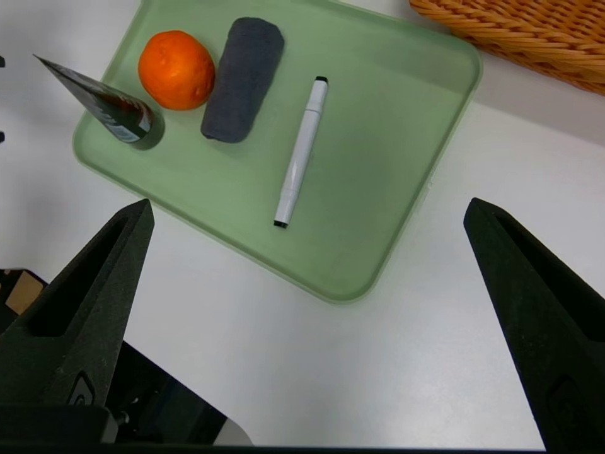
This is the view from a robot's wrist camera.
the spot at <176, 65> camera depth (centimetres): 37.3
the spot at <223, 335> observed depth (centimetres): 39.5
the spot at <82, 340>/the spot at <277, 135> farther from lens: spot at <277, 135>
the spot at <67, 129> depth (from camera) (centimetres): 47.7
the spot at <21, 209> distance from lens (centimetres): 47.3
